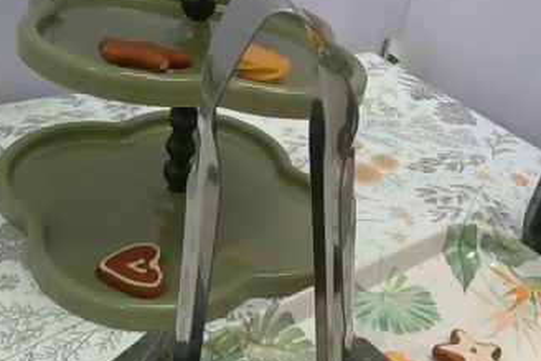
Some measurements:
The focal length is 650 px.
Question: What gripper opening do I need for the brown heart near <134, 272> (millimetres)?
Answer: Roughly 42 millimetres.

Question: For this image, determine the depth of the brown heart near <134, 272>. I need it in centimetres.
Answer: Roughly 43.3 centimetres.

